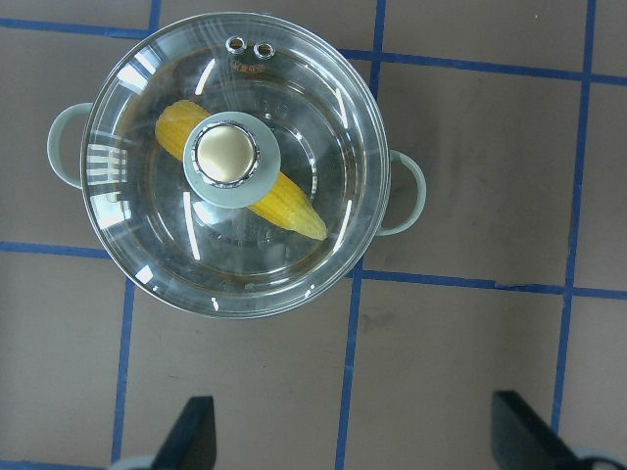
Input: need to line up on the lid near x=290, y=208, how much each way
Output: 3.6 centimetres left; 5.9 centimetres up
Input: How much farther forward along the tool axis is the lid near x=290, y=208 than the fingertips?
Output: 25.4 centimetres
